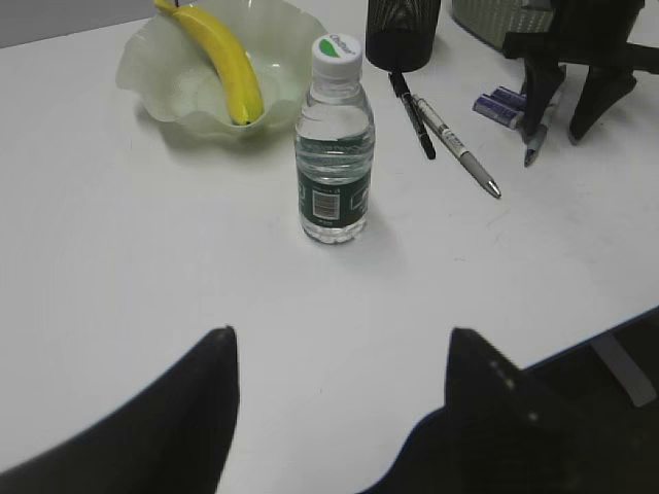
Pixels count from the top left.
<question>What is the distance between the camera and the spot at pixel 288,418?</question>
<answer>33.7 cm</answer>
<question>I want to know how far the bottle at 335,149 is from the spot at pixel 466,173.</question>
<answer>18.3 cm</answer>
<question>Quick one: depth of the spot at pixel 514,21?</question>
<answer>55.3 cm</answer>
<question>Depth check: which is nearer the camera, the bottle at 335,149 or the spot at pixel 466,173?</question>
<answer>The bottle at 335,149</answer>
